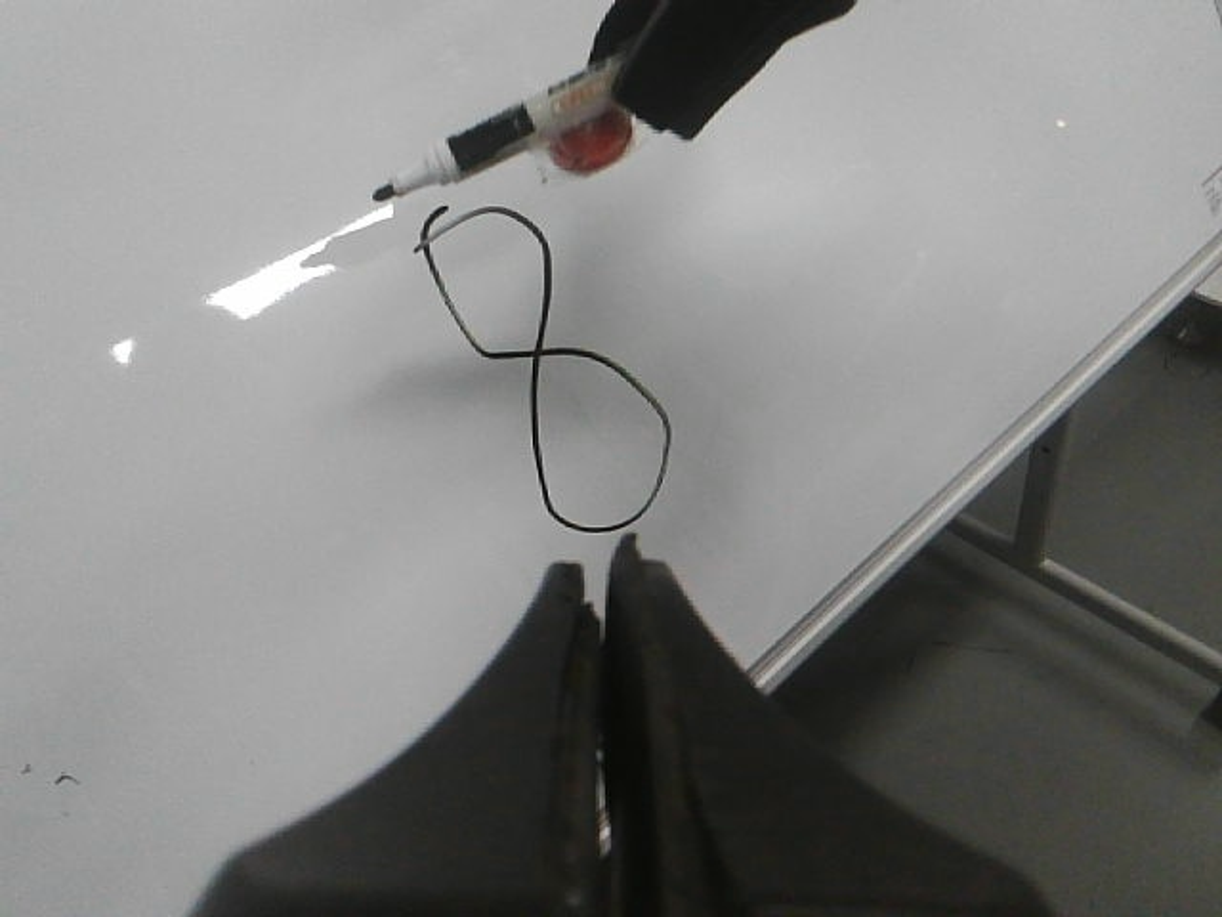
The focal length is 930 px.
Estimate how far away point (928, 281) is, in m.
0.507
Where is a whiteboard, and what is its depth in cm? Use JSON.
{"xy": [277, 533], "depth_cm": 35.8}
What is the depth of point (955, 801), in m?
1.161
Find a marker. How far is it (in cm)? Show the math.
Position in the image: (575, 100)
Edge pixels: (376, 199), (613, 81)
Span in the image = √((613 - 376)² + (199 - 81)²) = 265 px
Physical span ≈ 9.0 cm
Distance from the camera = focal length · physical span / span in the image = 930 · 9.0 / 265 = 31.6 cm
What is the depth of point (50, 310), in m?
0.326
